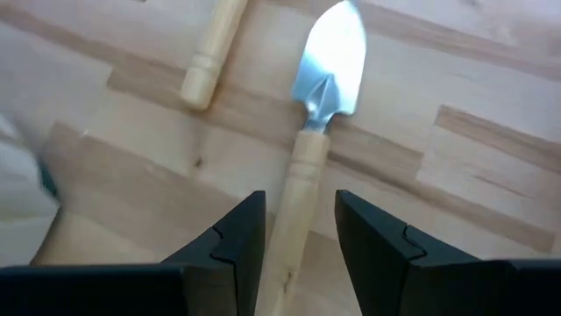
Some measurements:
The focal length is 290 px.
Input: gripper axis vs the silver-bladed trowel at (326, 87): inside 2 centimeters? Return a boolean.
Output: false
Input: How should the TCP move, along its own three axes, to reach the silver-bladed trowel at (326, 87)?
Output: right: 1.4 centimeters, up: 3.6 centimeters, forward: 5.6 centimeters
